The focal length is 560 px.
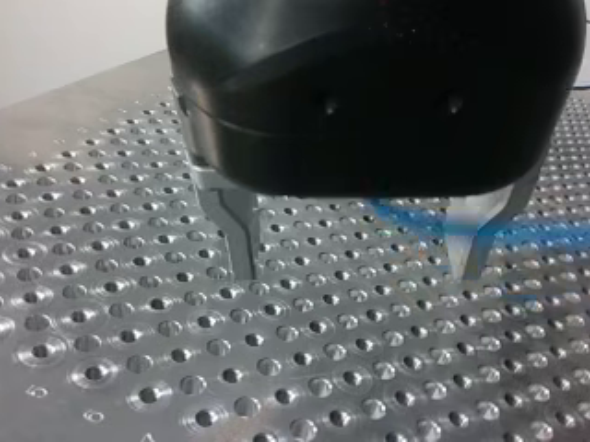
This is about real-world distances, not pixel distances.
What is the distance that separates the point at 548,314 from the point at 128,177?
0.221 m

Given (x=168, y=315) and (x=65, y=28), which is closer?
(x=168, y=315)

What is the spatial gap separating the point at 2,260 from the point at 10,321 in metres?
0.036

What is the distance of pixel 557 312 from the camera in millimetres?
267

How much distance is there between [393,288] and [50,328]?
0.144 meters

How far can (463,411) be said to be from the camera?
201 mm

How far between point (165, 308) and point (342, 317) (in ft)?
0.238

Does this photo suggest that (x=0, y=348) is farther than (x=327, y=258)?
No

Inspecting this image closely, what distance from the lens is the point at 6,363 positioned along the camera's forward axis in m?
0.184

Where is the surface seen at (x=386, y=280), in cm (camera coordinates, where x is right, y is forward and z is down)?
(4.3, 26.2, 2.8)

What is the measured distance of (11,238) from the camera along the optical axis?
23.8 centimetres

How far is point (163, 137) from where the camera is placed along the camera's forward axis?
1.134 feet

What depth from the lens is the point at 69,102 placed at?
0.363 m

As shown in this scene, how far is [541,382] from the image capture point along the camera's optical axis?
0.222 meters

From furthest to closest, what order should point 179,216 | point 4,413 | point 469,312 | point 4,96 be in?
1. point 4,96
2. point 179,216
3. point 469,312
4. point 4,413

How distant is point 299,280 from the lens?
0.250 m

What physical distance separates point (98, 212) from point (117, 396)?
11.0 centimetres

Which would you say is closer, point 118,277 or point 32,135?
point 118,277

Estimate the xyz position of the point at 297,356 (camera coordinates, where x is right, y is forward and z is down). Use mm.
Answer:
(1, 212, 52)

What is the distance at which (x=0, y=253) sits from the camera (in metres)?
0.229

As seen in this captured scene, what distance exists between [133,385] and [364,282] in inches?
4.51

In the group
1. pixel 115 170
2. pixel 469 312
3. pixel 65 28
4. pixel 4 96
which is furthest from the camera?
pixel 4 96

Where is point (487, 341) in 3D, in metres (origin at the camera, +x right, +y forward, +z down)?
(0.084, 0.241, 0.053)
